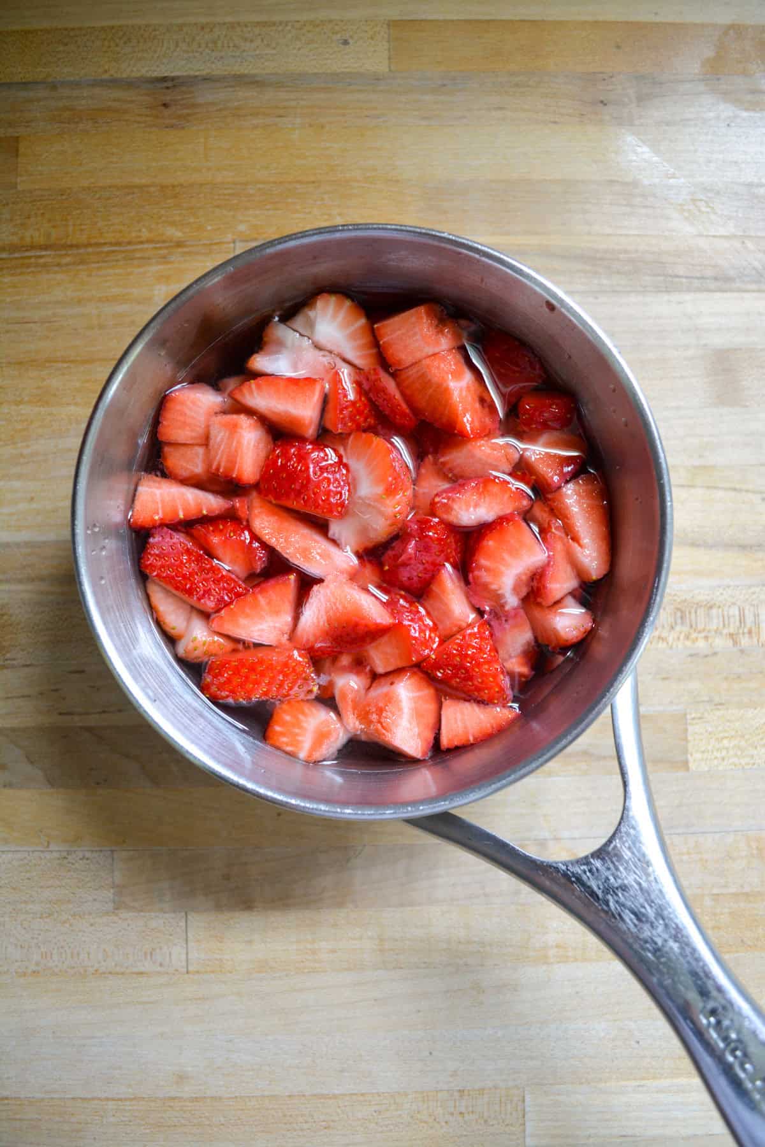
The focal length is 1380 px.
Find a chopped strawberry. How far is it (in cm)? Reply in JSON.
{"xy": [371, 491], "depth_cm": 35.9}
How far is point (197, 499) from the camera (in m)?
0.36
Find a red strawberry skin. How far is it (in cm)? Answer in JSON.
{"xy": [259, 676], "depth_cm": 35.8}
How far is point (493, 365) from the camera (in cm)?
37.3
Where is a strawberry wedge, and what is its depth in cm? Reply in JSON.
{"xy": [189, 570], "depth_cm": 36.2}
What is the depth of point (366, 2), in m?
0.41
